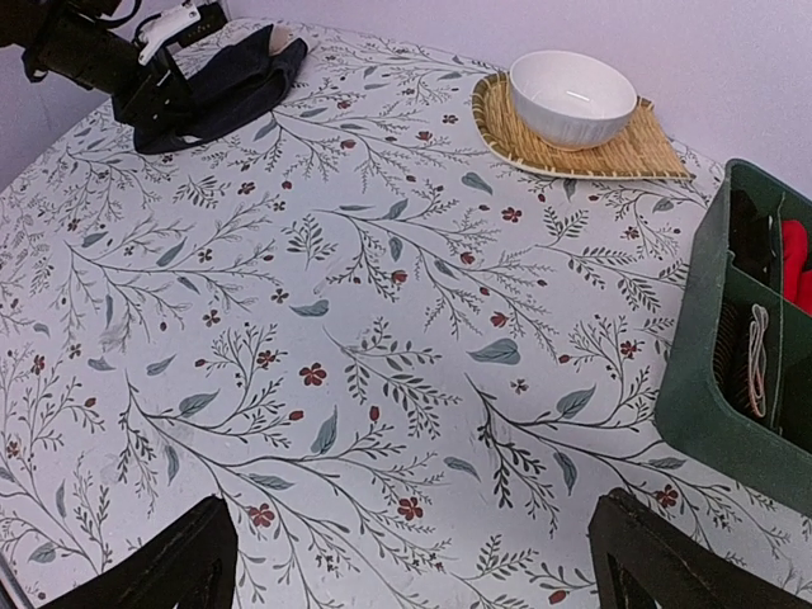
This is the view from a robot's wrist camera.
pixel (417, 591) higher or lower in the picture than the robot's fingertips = lower
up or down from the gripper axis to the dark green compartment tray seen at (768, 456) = down
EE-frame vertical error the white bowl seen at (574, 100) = 0.11 m up
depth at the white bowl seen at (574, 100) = 0.37 m
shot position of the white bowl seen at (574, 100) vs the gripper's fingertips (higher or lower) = higher
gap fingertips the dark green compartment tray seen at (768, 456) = 0.21 m
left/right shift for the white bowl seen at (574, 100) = 0.16 m right
